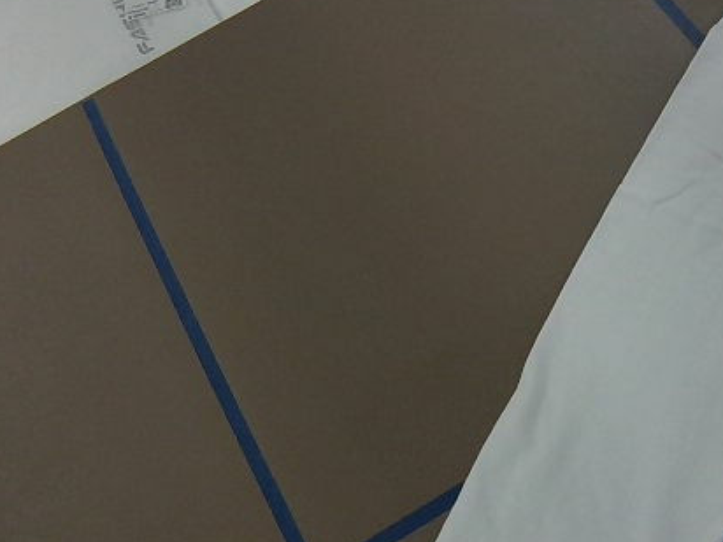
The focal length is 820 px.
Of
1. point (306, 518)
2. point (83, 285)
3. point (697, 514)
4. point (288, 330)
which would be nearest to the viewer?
point (697, 514)

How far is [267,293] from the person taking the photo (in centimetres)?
55.8

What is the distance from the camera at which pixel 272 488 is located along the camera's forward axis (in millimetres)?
511

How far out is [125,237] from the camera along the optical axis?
1.955 ft

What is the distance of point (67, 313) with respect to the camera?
585 mm

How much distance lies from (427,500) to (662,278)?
202 millimetres

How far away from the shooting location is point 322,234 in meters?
0.565

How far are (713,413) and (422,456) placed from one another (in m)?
0.176

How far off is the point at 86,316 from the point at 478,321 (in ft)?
0.882

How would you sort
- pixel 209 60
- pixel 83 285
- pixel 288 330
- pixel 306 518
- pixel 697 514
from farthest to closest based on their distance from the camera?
pixel 209 60 → pixel 83 285 → pixel 288 330 → pixel 306 518 → pixel 697 514

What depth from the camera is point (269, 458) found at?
1.699 feet

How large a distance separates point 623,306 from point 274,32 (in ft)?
1.100

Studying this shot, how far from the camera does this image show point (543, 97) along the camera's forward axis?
0.567 meters

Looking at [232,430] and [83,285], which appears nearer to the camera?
[232,430]

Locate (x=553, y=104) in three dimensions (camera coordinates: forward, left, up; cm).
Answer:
(56.3, -13.5, 11.7)

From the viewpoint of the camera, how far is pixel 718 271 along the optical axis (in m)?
0.495

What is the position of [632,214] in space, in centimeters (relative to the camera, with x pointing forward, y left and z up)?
(52.0, -17.7, 3.7)

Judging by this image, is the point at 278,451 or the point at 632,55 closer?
the point at 278,451

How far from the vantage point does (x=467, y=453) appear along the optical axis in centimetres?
49.2

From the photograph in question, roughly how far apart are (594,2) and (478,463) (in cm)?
34.2

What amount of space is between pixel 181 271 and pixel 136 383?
81mm

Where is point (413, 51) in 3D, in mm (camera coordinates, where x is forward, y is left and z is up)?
(603, -38, 162)

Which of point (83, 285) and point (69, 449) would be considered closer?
point (69, 449)
